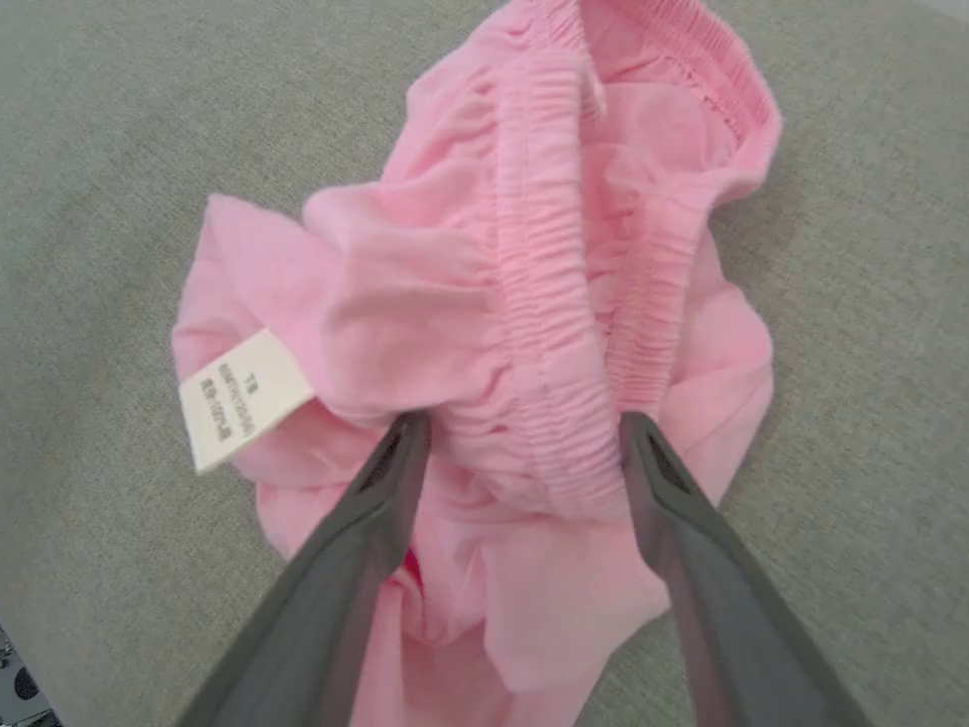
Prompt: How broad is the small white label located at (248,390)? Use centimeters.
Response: 2.7

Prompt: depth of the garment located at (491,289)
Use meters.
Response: 0.103

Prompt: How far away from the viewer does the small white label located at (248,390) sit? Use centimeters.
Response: 11.0

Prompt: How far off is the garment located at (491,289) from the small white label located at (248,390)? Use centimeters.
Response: 5.9

